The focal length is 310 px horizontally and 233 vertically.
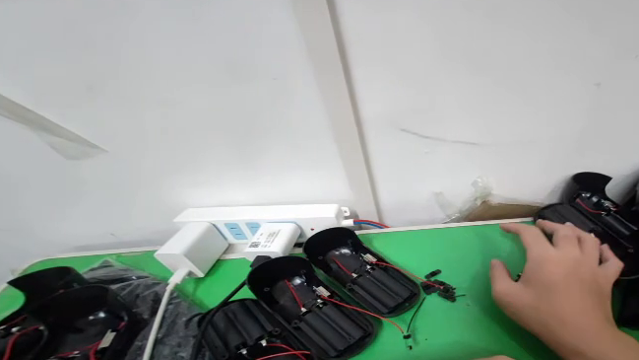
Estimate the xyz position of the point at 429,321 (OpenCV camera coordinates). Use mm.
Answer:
(98, 174, 252)

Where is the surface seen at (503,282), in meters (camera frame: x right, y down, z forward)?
(0.153, 0.113, 0.219)

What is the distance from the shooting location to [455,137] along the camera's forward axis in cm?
32.2

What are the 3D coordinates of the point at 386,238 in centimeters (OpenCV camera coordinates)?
(7.9, 9.2, 36.8)

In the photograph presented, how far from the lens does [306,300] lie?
11.45 inches

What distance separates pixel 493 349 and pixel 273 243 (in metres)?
0.253

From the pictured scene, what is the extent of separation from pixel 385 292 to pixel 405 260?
70 millimetres

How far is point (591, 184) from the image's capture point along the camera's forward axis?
318mm

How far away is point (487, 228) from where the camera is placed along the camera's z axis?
33.4 centimetres

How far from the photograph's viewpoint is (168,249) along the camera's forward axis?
35.8cm

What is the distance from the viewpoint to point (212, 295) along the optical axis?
1.165 feet

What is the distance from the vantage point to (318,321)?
0.859 ft

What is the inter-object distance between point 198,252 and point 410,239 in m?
0.232

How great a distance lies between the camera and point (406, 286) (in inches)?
10.58

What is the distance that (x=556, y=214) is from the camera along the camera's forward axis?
294 mm

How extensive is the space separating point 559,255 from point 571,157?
0.652 ft
